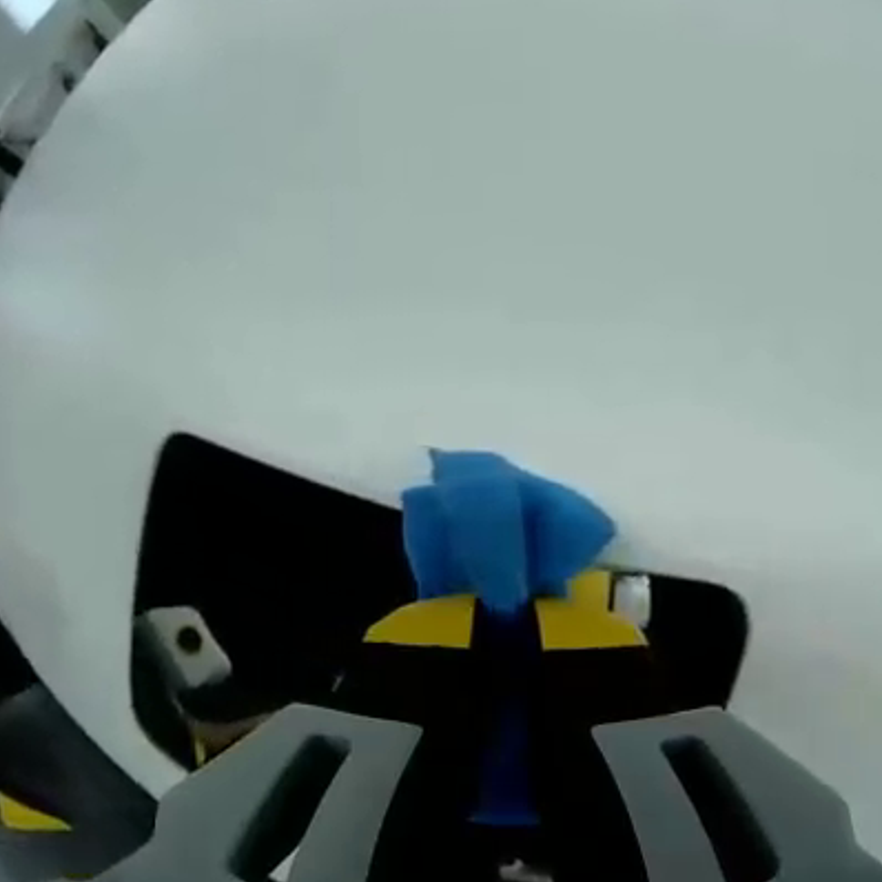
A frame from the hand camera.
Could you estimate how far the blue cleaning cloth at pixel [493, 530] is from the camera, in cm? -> Somewhere near 11.2cm.
